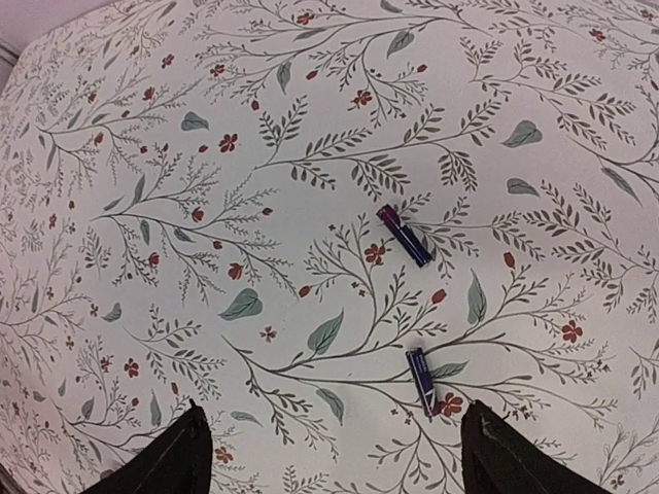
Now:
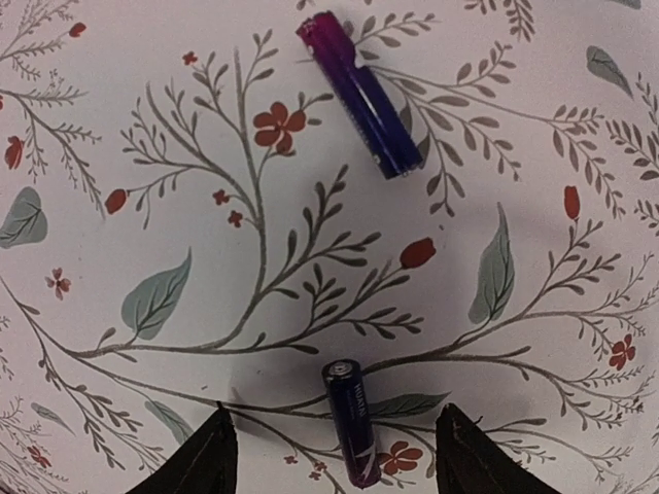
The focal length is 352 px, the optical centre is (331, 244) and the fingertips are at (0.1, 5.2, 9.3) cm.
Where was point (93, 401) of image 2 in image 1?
[282, 398]
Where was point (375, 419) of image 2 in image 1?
[434, 380]
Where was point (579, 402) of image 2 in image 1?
[551, 364]
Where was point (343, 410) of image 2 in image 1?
[416, 366]
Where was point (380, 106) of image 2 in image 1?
[413, 239]
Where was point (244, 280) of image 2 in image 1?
[367, 318]
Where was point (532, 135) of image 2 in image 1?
[482, 234]
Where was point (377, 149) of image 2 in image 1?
[414, 257]
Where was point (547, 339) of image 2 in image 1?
[514, 328]
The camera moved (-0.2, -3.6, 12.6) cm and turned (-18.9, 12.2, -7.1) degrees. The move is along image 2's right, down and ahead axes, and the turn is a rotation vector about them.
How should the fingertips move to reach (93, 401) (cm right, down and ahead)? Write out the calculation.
Match in image 1: (282, 398)
Lens distortion: too large to triangulate
Depth by eye ≈ 9.7 cm
Right of the camera ≈ -8.5 cm
Down from the camera ≈ 5.6 cm
Offset = (right, down, depth) − fingertips = (-8.5, 5.6, 9.7) − (0.1, 5.2, 9.3) = (-8.6, 0.4, 0.4) cm
Between the fingers? no
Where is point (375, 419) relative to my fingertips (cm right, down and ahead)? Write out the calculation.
Match in image 1: (434, 380)
Lens distortion: large, but it mostly cancels out here
Without the rotation = (434, 380) rotated by (18.9, -12.2, 7.1) degrees = (343, 261)
Shift in y = 261 − 419 = -158 px
Pixels from centre = 261 − 244 = 17 px
Depth = (focal length × move down − pixels from centre × move ahead) / shift = (352 × (-3.6) − 17 × 12.6) / (-158) = (-1267.2 − 214.2) / (-158) = -1481.4 / (-158) = 9.4 cm
Right of the camera ≈ 1.3 cm
Down from the camera ≈ 5.1 cm
Offset = (right, down, depth) − fingertips = (1.3, 5.1, 9.4) − (0.1, 5.2, 9.3) = (1.2, -0.1, 0.1) cm
Between the fingers? yes
